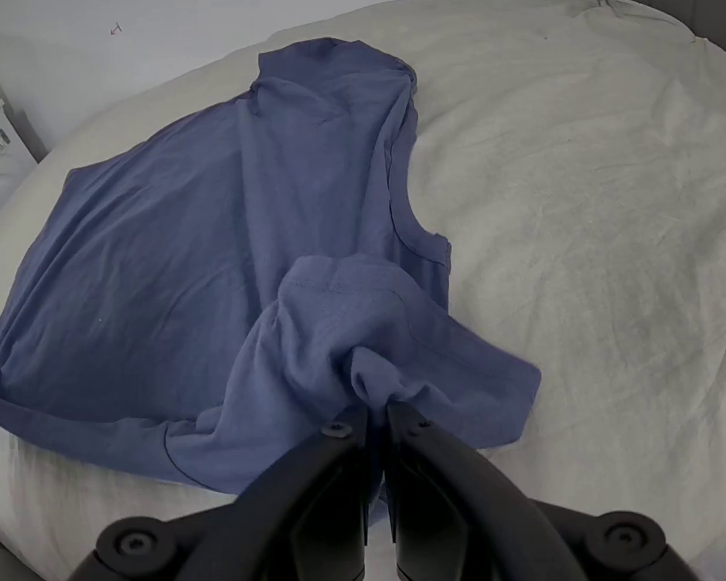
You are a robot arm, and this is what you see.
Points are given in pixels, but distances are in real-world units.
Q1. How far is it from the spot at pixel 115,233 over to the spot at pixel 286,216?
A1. roughly 0.215m

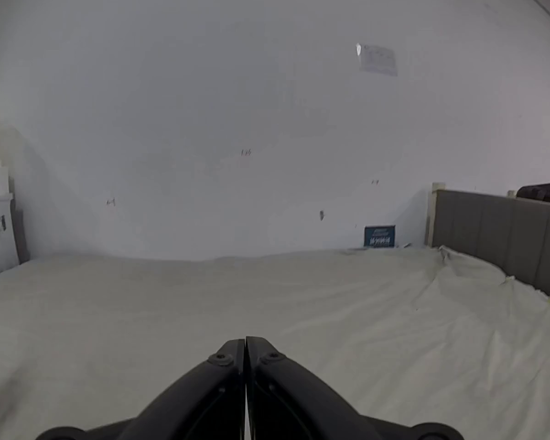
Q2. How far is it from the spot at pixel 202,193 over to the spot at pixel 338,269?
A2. roughly 0.650m

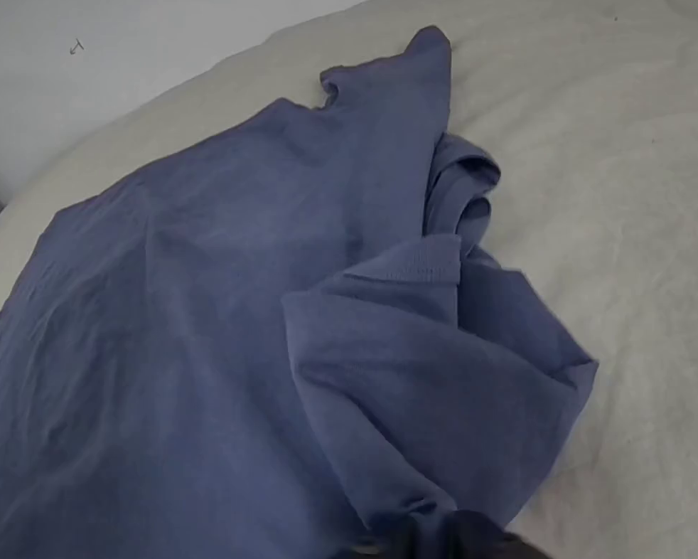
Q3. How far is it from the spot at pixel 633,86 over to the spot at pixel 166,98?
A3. roughly 0.920m

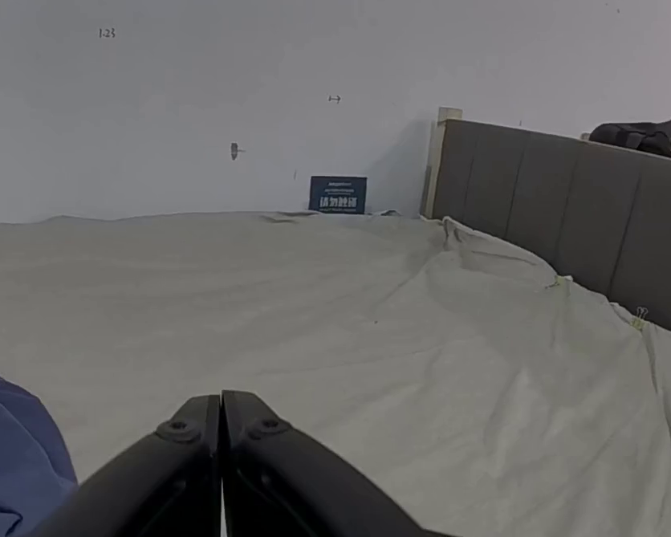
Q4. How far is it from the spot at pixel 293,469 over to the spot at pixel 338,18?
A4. roughly 1.254m

